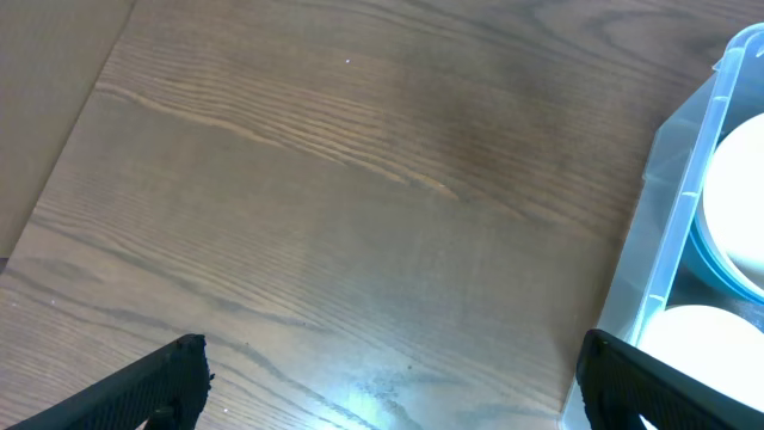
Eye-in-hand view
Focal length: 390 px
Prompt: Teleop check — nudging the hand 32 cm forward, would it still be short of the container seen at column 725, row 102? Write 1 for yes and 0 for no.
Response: 0

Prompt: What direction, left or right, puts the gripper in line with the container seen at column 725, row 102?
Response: Right.

